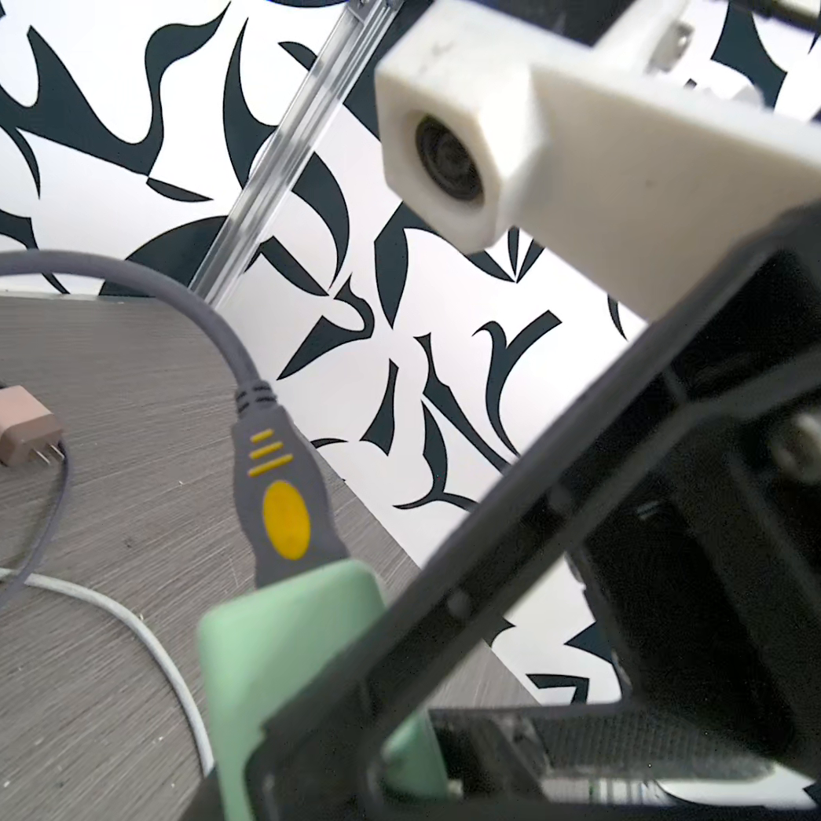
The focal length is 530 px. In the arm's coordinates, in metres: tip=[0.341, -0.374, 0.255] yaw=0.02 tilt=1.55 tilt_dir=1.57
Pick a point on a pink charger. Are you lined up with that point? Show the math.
Pink charger: at (13, 424)
Going straight down, the gripper lands at: (358, 751)
Error right in the image ≈ -0.150 m
Error up in the image ≈ 0.267 m
Image right, in the arm's axes = (cos(yaw), sin(yaw)) = (cos(0.02), sin(0.02)) = (1.000, 0.020)
Image up, in the arm's axes = (-sin(yaw), cos(yaw)) = (-0.020, 1.000)
Move = error right × image right + error up × image up = -0.150 × (1.000, 0.020) + 0.267 × (-0.020, 1.000) = (-0.155, 0.264) m
Target = tip + move = (0.341, -0.374) + (-0.155, 0.264) = (0.186, -0.110) m
Distance to move = √((-0.155)² + 0.264²) = 0.306 m
Lined up (within 0.02 m)? 0.306 ≥ 0.02, so no
